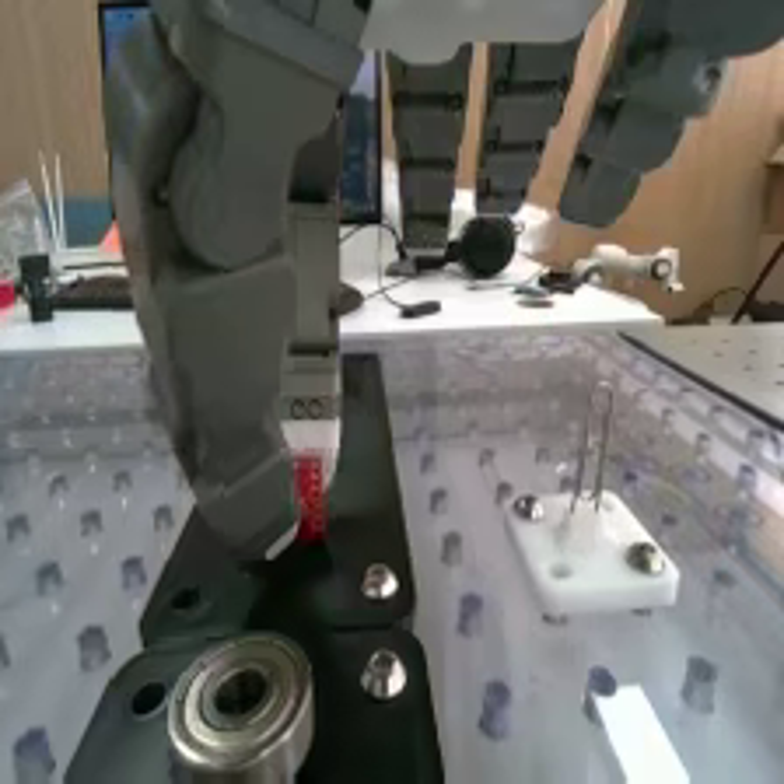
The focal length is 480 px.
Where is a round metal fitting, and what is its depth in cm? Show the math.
Location: (232, 715)
Endpoints: (169, 708), (313, 708)
Apparent size = 313 − 169 = 144 px
True size ≈ 2.3 cm
Distance = focal length × true size ÷ apparent size = 480 × 2.3 ÷ 144 = 7.7 cm
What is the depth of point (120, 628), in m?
0.126
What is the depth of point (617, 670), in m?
0.113
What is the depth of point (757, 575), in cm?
13.9
